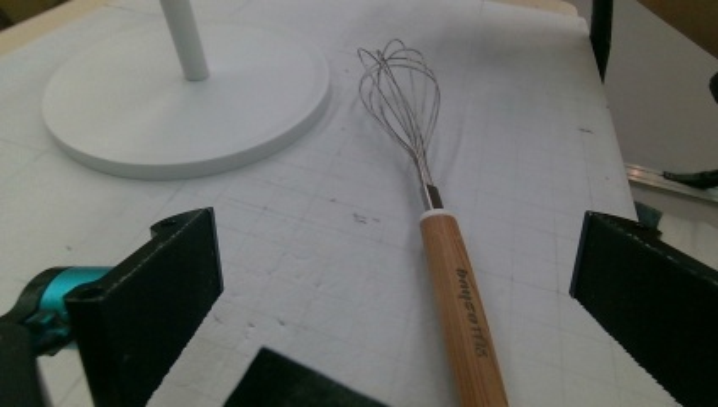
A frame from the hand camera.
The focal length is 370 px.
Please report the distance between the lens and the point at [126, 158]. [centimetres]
~22.4 cm
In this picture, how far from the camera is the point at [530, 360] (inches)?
~6.6 in
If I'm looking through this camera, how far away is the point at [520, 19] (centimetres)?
~42.3 cm
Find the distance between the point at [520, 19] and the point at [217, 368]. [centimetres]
~46.1 cm
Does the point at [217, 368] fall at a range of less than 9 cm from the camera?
Nope
